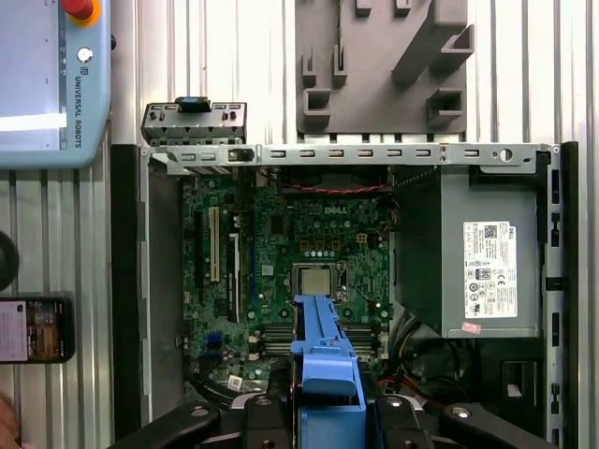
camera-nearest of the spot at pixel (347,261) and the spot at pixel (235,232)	The spot at pixel (235,232)
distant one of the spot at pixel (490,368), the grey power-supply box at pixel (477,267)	The spot at pixel (490,368)
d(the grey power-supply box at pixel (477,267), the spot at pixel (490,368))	17.9 cm
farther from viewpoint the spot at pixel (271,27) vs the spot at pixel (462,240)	The spot at pixel (271,27)
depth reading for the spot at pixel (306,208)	43.4 cm
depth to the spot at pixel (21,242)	45.0 cm
